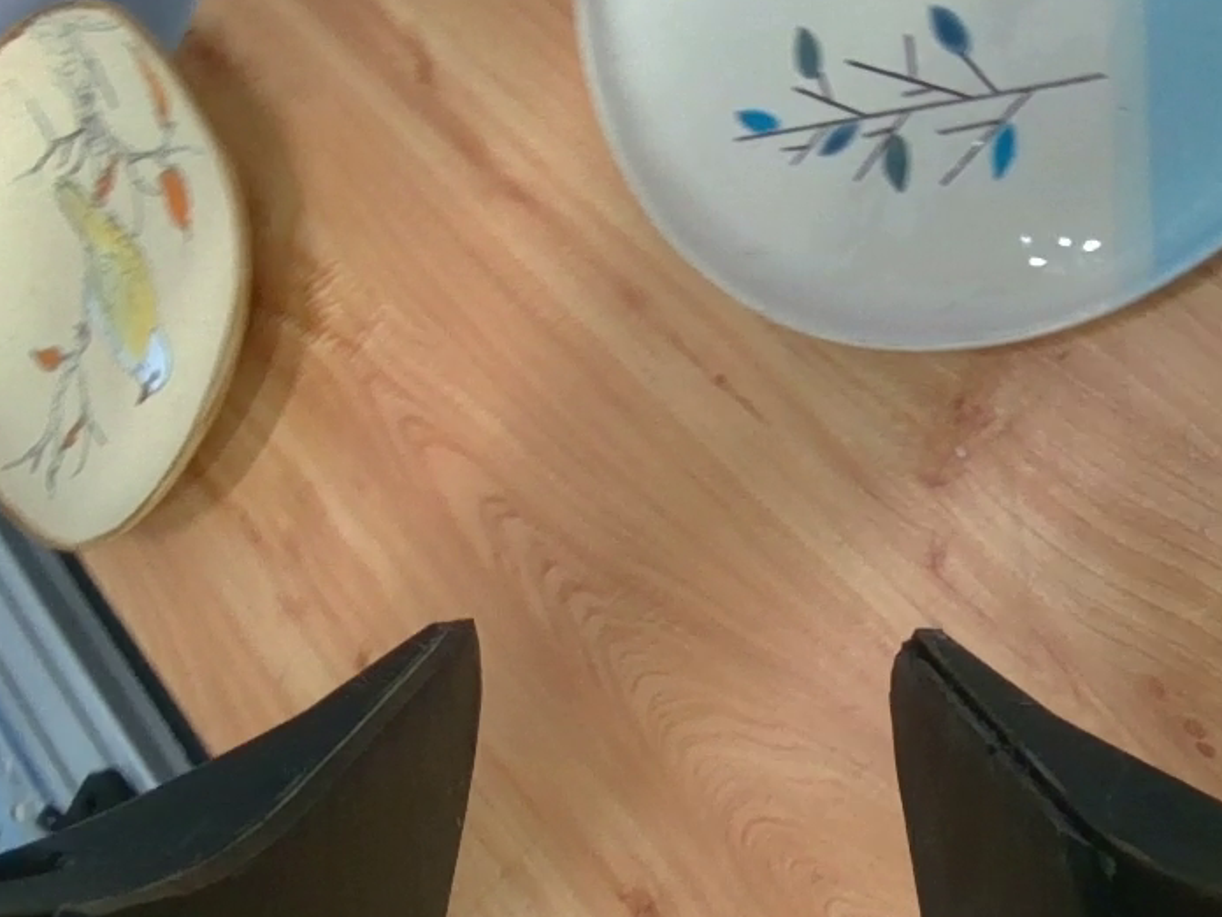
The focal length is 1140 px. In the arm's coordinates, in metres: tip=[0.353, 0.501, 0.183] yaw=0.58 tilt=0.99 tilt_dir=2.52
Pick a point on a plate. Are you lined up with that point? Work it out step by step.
Plate: at (999, 74)
Where the gripper would land if lowered straight down: (984, 589)
Offset right in the image ≈ 0.010 m
Offset up in the image ≈ 0.120 m
Image right, in the arm's axes = (cos(yaw), sin(yaw)) = (cos(0.58), sin(0.58)) = (0.836, 0.548)
Image up, in the arm's axes = (-sin(yaw), cos(yaw)) = (-0.548, 0.836)
Move = offset right × image right + offset up × image up = 0.010 × (0.836, 0.548) + 0.120 × (-0.548, 0.836) = (-0.057, 0.106) m
Target = tip + move = (0.353, 0.501) + (-0.057, 0.106) = (0.296, 0.607) m
Length of the move = √((-0.057)² + 0.106²) = 0.120 m
Lined up (within 0.02 m)? 0.120 ≥ 0.02, so no
